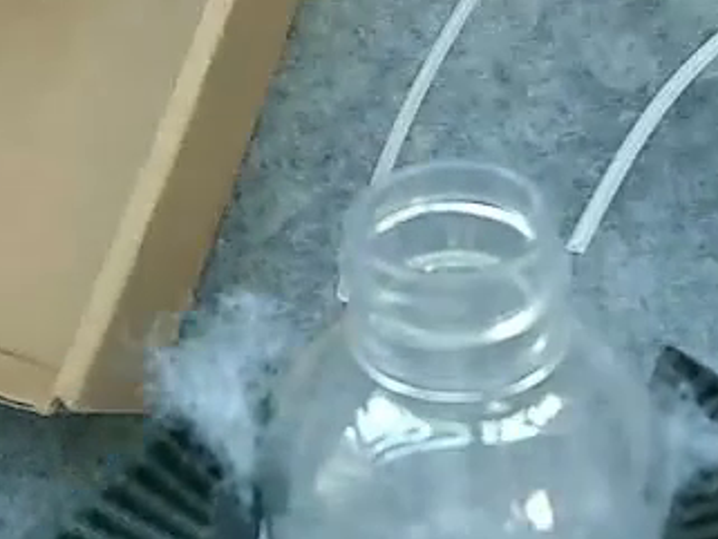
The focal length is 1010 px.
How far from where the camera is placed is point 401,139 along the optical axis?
0.223 meters

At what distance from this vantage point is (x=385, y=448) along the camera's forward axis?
115 millimetres

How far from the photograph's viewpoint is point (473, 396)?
0.369ft

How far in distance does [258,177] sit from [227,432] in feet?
0.391

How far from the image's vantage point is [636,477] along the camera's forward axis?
0.363ft

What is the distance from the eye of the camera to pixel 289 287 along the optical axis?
0.221 m

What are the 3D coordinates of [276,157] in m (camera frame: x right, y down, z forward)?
(-0.019, -0.025, 0.227)

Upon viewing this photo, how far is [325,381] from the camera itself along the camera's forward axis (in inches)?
4.69

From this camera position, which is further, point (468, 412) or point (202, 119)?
point (202, 119)

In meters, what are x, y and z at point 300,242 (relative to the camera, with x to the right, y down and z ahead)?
(-0.013, -0.006, 0.223)

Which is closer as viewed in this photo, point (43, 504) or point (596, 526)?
point (596, 526)

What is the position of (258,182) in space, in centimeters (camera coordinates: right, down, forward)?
(-2.3, -2.0, 22.7)

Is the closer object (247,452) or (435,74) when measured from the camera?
(247,452)

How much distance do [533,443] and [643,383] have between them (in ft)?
0.045

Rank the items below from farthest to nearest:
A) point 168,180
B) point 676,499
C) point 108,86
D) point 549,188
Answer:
point 108,86, point 549,188, point 168,180, point 676,499

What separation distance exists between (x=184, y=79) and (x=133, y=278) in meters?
0.039

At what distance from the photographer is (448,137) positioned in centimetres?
22.1

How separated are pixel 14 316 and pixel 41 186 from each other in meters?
0.031

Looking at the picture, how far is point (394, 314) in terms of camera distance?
0.367 ft

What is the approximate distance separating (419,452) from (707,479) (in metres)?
0.031

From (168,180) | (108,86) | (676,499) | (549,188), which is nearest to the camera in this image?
(676,499)

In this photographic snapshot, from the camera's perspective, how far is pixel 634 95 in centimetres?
21.5

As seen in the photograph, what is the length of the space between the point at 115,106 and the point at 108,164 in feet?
0.047
